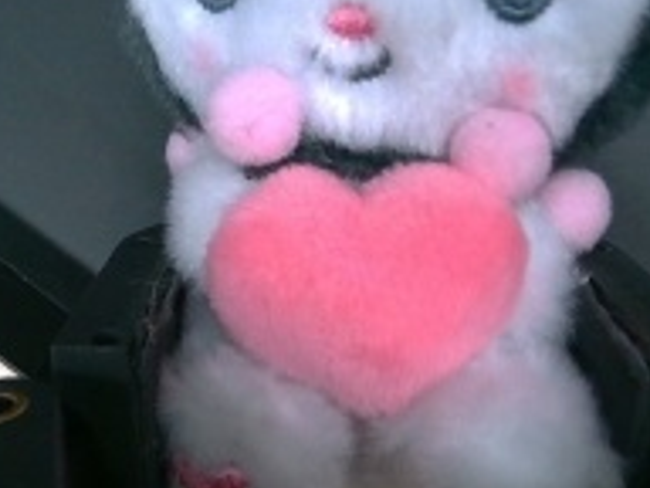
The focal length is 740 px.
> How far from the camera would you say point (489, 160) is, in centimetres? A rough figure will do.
Approx. 6 centimetres.
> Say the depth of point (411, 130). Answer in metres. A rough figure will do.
Approx. 0.06 metres.
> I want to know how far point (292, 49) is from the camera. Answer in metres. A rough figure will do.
Approx. 0.07 metres.
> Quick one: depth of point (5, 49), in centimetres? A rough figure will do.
Approx. 12 centimetres.
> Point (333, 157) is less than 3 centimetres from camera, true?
No.
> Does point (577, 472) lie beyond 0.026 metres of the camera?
Yes.
